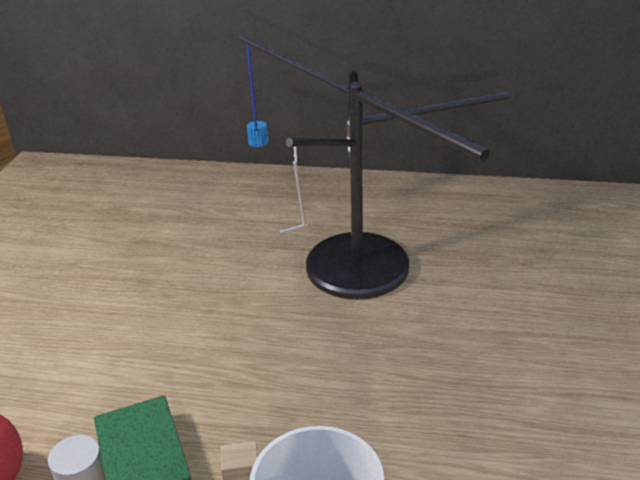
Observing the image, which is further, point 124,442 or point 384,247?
point 384,247

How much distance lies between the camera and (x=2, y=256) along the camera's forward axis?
933 mm

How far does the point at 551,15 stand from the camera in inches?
35.94

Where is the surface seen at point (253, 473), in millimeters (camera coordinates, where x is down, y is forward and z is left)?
(159, 508, 45)

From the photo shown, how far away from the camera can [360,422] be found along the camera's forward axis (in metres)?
0.689

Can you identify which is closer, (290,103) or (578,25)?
(578,25)

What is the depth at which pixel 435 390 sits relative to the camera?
71.9 cm

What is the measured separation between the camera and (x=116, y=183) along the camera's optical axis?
1.074 m

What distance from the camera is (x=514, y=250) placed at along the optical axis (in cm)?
90.3

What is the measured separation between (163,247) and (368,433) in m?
0.389

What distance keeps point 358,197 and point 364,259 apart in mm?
89

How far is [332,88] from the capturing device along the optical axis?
1.017 m

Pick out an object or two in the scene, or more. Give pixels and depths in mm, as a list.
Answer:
- block [238, 460]: 626 mm
- gear [258, 134]: 828 mm

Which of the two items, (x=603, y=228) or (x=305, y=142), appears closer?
(x=305, y=142)

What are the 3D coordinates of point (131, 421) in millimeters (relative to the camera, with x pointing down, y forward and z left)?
(161, 664, 168)

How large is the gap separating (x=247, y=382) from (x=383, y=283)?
19.7 cm

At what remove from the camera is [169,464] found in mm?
623

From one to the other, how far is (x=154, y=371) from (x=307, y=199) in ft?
1.170
